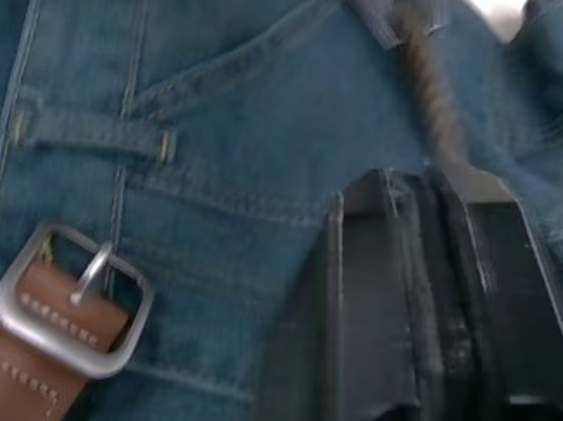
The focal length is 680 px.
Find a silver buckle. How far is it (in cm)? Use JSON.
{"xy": [19, 323], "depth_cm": 17.4}
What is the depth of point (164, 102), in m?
0.251
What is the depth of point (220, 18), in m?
0.287
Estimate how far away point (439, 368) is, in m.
0.060
